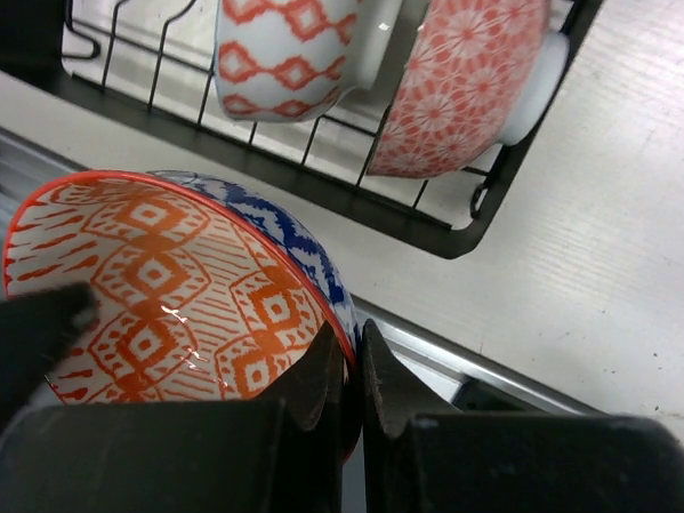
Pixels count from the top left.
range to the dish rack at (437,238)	26.3 cm
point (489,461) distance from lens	4.0 cm
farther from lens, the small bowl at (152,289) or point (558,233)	Point (558,233)
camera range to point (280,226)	12.0 cm
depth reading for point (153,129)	29.5 cm
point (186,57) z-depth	28.1 cm
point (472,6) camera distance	12.9 cm
